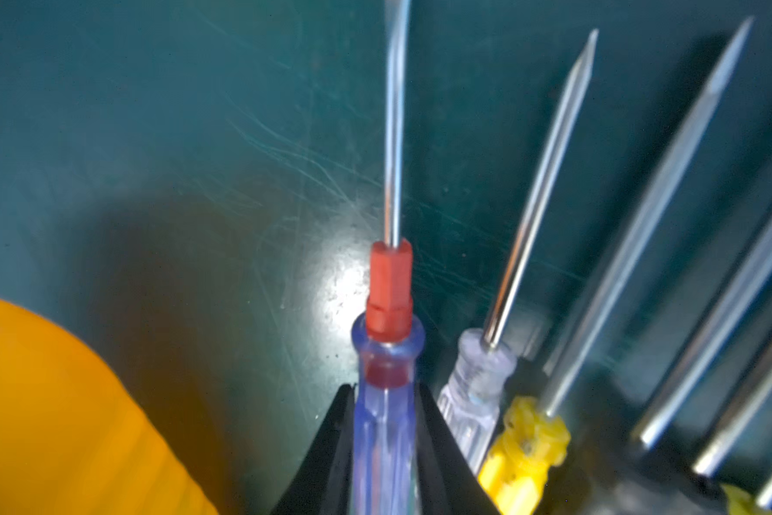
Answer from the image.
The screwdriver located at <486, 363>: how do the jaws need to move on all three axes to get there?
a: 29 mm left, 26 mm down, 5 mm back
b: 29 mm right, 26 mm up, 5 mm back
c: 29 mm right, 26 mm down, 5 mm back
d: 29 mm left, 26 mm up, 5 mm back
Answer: b
